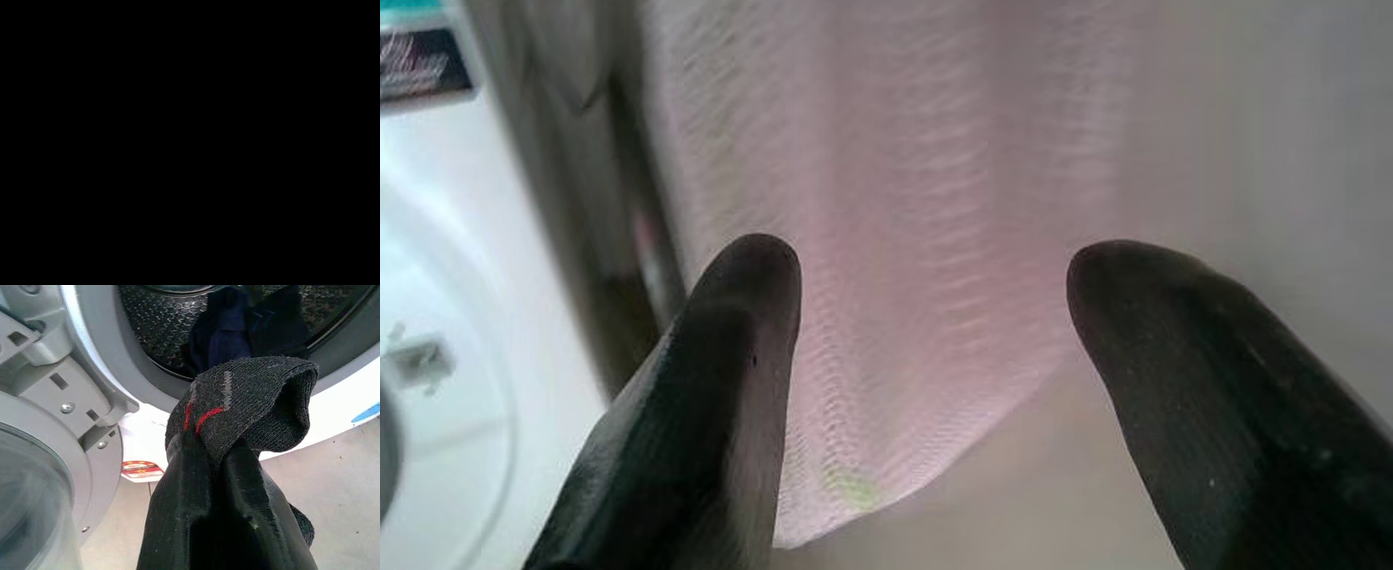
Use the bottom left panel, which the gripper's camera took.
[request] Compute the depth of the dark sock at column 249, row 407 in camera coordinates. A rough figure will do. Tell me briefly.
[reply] The dark sock at column 249, row 407 appears at a camera distance of 3 in.
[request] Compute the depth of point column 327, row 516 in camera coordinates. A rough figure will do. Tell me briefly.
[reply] Point column 327, row 516 appears at a camera distance of 21 in.
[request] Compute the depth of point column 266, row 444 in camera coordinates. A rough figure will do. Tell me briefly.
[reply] Point column 266, row 444 appears at a camera distance of 4 in.
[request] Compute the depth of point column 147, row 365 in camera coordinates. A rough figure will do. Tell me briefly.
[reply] Point column 147, row 365 appears at a camera distance of 10 in.
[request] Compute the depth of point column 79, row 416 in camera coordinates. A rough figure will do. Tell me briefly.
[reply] Point column 79, row 416 appears at a camera distance of 8 in.
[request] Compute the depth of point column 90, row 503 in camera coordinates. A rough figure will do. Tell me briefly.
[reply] Point column 90, row 503 appears at a camera distance of 10 in.
